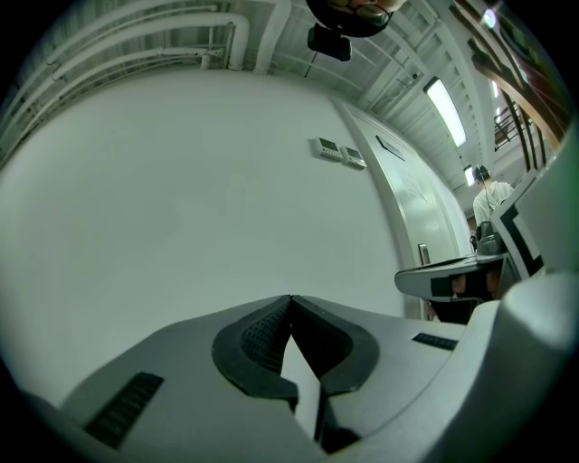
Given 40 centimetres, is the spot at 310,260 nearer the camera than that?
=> Yes
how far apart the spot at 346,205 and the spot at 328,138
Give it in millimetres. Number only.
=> 302
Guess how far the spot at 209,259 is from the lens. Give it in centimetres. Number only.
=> 20.7
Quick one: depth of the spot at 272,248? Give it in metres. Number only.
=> 0.249
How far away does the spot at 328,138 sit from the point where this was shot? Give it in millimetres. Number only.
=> 456
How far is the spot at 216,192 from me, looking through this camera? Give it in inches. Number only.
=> 9.8
